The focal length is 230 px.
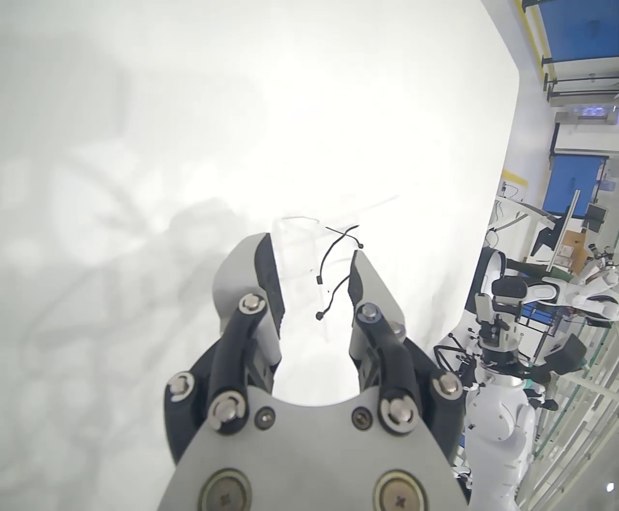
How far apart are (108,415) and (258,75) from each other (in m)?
0.23

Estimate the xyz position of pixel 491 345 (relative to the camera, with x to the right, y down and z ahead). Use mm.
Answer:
(301, 153, 380)

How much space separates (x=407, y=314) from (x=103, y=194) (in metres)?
0.39

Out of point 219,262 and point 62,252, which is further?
point 219,262

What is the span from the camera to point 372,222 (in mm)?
246

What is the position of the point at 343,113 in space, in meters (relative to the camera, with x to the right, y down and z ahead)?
(0.023, -0.114, 0.182)

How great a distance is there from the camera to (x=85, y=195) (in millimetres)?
101

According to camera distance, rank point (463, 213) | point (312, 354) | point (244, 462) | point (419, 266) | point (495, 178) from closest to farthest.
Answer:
1. point (244, 462)
2. point (312, 354)
3. point (419, 266)
4. point (463, 213)
5. point (495, 178)

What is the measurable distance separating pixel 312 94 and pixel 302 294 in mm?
158

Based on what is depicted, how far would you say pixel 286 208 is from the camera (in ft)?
0.57

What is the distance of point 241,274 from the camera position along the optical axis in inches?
3.86

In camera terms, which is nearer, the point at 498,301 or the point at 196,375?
the point at 196,375

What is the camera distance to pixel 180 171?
4.87 inches

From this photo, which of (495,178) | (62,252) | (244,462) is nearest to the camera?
(244,462)

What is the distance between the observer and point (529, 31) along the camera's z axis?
2.26m

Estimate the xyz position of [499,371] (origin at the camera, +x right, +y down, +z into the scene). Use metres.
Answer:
(0.320, 0.200, 0.379)

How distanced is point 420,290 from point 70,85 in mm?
424

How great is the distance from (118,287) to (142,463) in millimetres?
140

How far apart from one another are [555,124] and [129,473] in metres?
6.34

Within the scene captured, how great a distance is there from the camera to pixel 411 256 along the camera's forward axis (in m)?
0.32

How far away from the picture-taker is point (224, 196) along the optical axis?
143 millimetres

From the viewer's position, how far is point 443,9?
0.22 meters

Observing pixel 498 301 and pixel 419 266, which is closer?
pixel 419 266
